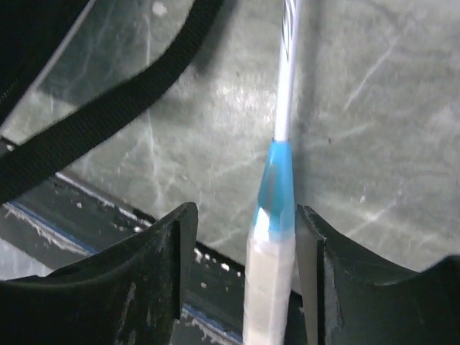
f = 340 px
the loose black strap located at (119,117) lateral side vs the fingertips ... Left.
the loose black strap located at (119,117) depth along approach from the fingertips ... 35mm.
